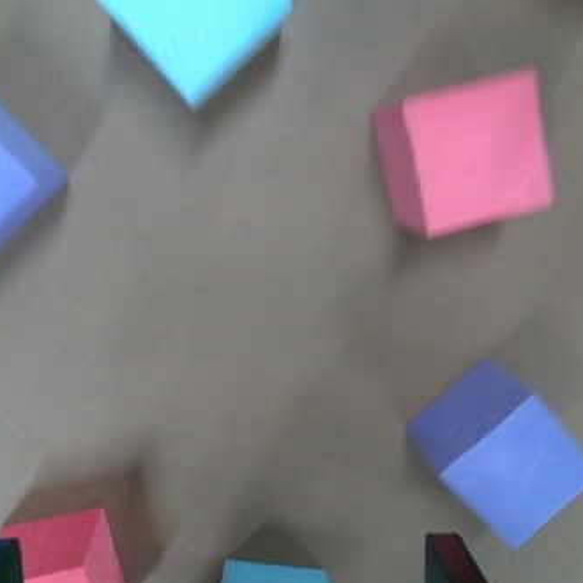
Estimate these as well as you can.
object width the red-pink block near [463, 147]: 77 millimetres
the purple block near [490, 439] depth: 329 millimetres
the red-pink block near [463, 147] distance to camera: 296 millimetres
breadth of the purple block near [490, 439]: 80 millimetres
